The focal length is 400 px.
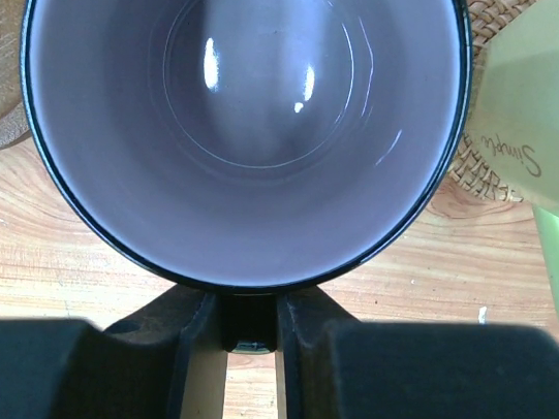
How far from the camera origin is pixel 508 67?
125 mm

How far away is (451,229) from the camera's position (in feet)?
0.635

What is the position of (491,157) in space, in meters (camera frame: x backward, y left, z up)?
(-0.143, -0.075, 0.019)

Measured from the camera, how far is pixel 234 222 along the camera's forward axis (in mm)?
110

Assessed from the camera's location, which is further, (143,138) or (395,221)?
(143,138)

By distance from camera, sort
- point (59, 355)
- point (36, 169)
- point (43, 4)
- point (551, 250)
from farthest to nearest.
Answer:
point (36, 169) > point (551, 250) > point (43, 4) > point (59, 355)

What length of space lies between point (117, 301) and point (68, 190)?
0.125 meters

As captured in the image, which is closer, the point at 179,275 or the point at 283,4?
the point at 179,275

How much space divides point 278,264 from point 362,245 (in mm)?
20

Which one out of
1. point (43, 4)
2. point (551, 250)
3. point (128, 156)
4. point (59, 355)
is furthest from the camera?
point (551, 250)

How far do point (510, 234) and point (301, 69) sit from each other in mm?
130

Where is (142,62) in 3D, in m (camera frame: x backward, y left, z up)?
(-0.119, 0.041, 0.044)

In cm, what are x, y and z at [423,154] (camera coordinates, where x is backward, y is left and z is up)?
(-9.3, -3.3, 1.3)

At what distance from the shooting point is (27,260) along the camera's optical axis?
18.7cm

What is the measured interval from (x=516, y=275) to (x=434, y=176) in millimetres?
146

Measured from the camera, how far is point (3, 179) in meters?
0.175

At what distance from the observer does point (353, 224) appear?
0.097 meters

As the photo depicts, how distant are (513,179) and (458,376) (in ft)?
0.409

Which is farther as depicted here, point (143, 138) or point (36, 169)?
point (36, 169)

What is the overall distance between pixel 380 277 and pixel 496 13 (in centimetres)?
12.5

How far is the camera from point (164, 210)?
103mm

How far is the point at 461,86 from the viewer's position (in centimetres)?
8.6

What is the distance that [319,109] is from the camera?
0.155 metres
